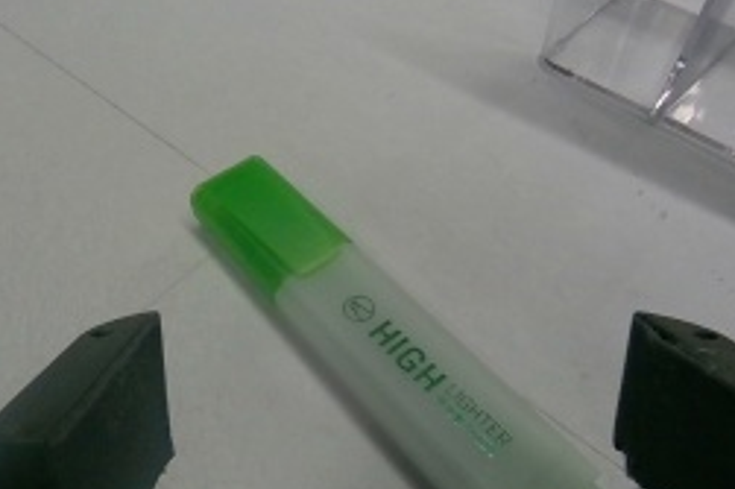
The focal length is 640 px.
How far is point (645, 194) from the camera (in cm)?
17.8
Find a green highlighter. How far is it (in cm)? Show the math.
Position in the image: (399, 367)
Endpoints: (358, 400), (440, 325)
Size in pixels = √((440 - 358)² + (400 - 325)²) = 111 px
True size ≈ 2.4 cm
Depth = focal length · true size / size in pixels = 640 · 2.4 / 111 = 13.8 cm
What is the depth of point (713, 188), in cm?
17.9
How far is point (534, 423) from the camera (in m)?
0.127
